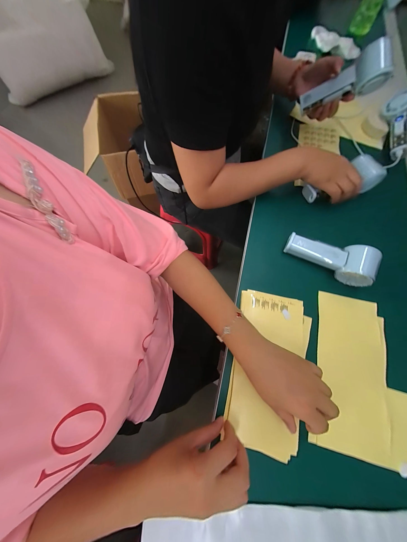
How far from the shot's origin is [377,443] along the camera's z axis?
0.854 feet

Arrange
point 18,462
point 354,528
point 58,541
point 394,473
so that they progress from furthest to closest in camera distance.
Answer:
point 394,473 → point 354,528 → point 58,541 → point 18,462

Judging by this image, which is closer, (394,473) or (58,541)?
(58,541)

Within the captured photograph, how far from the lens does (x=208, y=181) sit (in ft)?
1.145

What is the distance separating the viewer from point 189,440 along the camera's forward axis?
8.67 inches

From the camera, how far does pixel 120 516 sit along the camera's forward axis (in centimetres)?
19.4

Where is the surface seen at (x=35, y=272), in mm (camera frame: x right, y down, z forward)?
(-144, 2, 148)

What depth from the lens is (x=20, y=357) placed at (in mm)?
146

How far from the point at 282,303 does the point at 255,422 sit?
19.3 cm

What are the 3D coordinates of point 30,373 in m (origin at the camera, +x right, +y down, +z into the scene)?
(-0.152, 0.090, 0.151)

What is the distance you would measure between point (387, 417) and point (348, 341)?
4.56 inches

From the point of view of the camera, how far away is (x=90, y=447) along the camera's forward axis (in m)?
0.180

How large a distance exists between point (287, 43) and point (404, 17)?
47.9 cm

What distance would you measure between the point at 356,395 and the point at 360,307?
146mm

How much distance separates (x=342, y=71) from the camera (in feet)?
1.144

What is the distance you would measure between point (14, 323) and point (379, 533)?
49.6 centimetres

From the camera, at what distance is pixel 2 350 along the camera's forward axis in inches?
5.40

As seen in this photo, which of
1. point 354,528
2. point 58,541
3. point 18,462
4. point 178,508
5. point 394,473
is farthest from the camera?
point 394,473

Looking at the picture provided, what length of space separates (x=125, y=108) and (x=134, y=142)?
657 millimetres

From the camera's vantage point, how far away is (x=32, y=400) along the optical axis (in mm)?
151

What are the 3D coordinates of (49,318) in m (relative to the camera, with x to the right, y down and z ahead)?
(-0.143, 0.044, 0.160)

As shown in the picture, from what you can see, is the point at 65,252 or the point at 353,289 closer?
the point at 65,252

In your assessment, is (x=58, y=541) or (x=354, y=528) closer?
(x=58, y=541)
